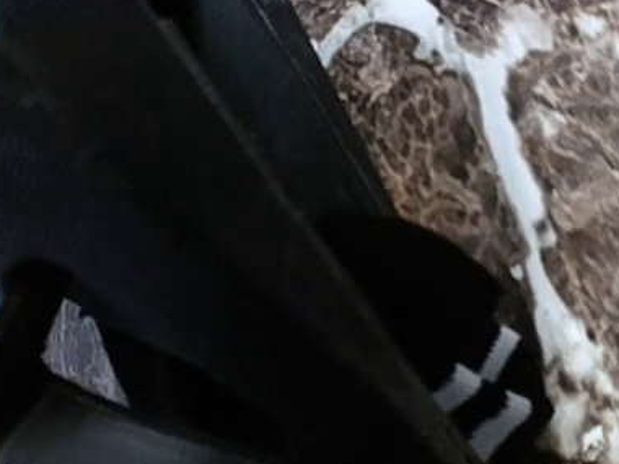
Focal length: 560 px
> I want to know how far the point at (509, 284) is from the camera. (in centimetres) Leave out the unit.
8.9
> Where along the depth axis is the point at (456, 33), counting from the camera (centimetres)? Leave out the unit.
9.6
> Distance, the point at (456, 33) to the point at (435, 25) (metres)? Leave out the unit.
0.005
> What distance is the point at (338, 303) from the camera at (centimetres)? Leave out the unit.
4.4
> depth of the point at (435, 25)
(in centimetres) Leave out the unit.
9.9
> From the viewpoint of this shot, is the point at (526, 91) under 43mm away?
no
